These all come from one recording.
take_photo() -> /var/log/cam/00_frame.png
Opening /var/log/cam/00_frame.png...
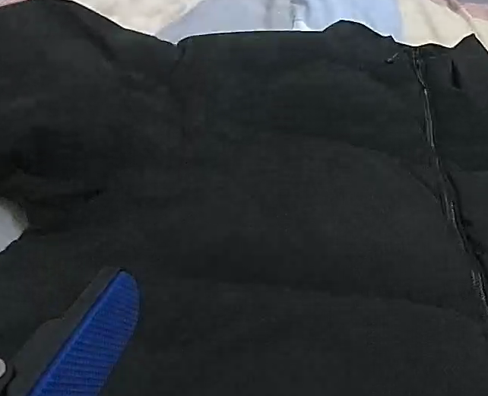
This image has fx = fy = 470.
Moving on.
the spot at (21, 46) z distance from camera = 288 mm
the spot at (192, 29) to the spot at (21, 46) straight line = 274 mm
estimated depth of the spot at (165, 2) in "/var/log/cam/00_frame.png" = 577 mm
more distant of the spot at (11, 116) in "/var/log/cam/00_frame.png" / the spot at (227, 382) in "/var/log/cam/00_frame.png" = The spot at (11, 116) in "/var/log/cam/00_frame.png"
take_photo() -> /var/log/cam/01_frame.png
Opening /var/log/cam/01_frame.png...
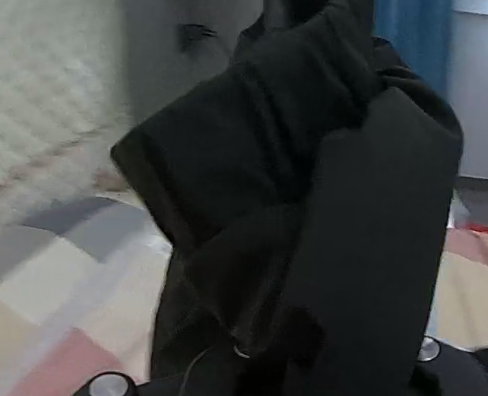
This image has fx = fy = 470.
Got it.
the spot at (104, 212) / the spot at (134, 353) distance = 289 mm
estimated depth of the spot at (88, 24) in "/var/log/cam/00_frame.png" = 327 mm
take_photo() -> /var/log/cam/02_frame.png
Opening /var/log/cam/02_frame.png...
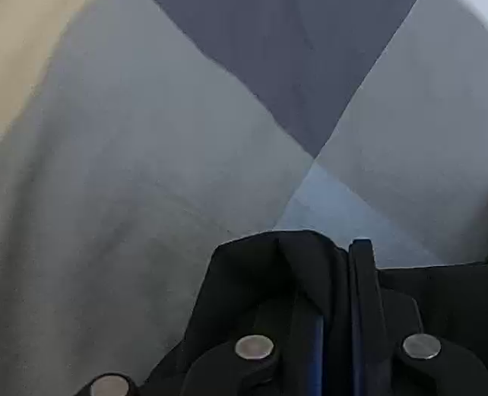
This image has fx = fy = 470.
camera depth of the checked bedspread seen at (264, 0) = 243 mm
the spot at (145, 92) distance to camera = 218 mm
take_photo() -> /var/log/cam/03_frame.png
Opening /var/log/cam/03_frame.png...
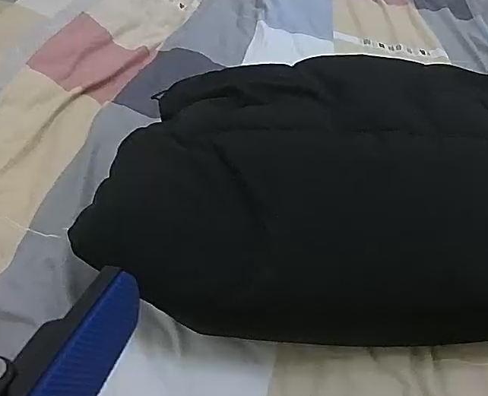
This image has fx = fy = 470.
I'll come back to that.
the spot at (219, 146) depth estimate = 397 mm
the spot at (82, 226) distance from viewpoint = 362 mm
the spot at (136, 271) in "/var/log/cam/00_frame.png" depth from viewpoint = 240 mm
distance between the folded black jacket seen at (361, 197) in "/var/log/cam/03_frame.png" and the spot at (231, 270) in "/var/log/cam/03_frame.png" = 117 mm
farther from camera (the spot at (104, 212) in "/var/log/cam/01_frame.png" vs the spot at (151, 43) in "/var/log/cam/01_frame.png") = The spot at (151, 43) in "/var/log/cam/01_frame.png"
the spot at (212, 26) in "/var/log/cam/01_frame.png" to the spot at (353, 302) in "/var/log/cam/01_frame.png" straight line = 1325 mm
